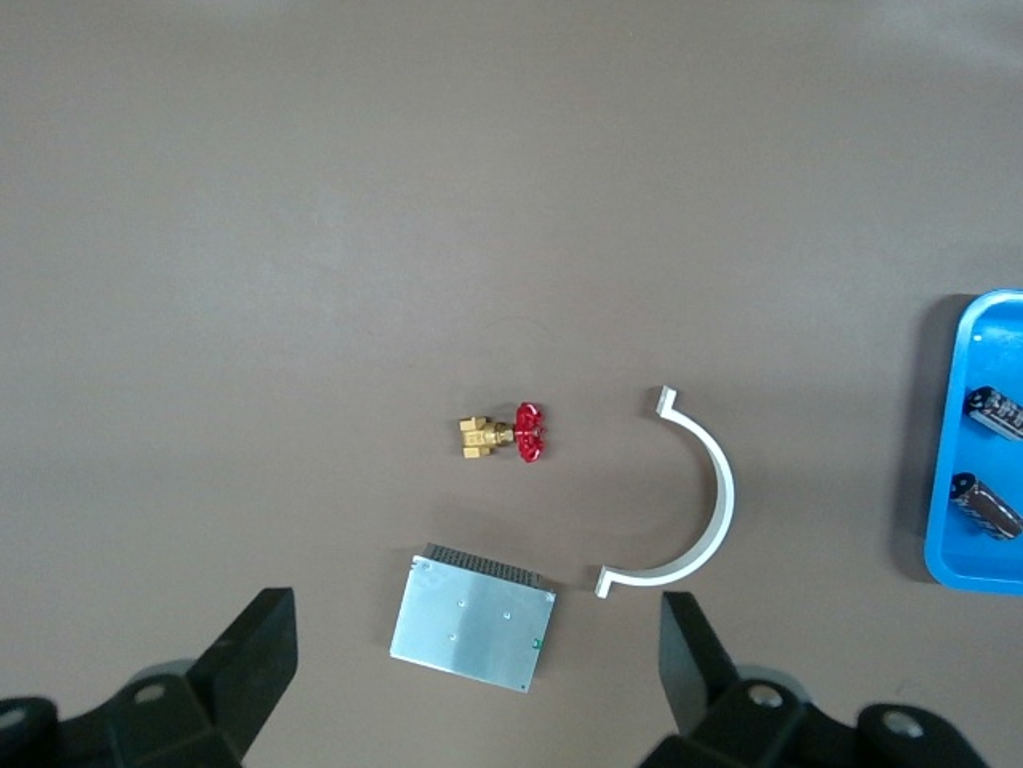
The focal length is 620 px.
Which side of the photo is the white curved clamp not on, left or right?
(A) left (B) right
A
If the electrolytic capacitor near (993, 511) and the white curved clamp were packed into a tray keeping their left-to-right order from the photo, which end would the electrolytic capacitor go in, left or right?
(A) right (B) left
A
